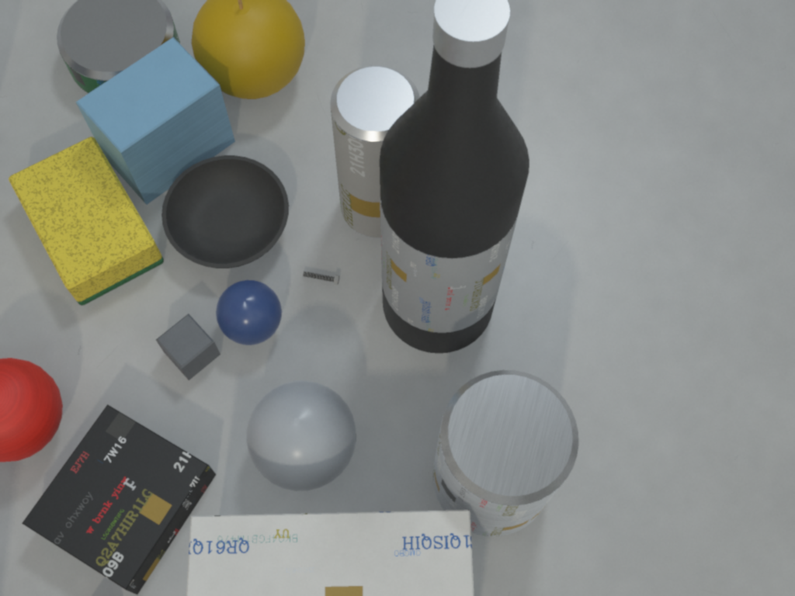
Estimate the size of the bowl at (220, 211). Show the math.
Real size ~ 8.6 cm
Opposite edges: (162, 211), (288, 211)
Size in the image = 288 - 162 = 126 px
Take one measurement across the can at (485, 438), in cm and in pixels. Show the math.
Real size ~ 7.1 cm
Opposite edges: (446, 408), (554, 492)
Size in the image = sqrt((554 - 446)**2 + (492 - 408)**2) = 137 px
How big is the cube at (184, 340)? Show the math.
Real size ~ 3.3 cm
Opposite edges: (172, 326), (205, 366)
Size in the image = sqrt((205 - 172)**2 + (366 - 326)**2) = 52 px
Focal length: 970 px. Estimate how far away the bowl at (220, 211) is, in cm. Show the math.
Distance from the camera = focal length * real size / size in the image = 970 * 8.6 / 126 = 66.2 cm
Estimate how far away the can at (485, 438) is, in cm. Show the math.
Distance from the camera = focal length * real size / size in the image = 970 * 7.1 / 137 = 50.3 cm
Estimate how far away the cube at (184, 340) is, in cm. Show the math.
Distance from the camera = focal length * real size / size in the image = 970 * 3.3 / 52 = 61.6 cm
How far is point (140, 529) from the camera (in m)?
0.572
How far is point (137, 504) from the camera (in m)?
0.577
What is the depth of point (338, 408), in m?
0.575
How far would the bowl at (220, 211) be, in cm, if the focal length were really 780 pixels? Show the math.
Distance from the camera = focal length * real size / size in the image = 780 * 8.6 / 126 = 53.2 cm
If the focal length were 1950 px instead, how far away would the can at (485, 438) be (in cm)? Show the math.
Distance from the camera = focal length * real size / size in the image = 1950 * 7.1 / 137 = 101.1 cm
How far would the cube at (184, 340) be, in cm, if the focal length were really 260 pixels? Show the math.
Distance from the camera = focal length * real size / size in the image = 260 * 3.3 / 52 = 16.5 cm
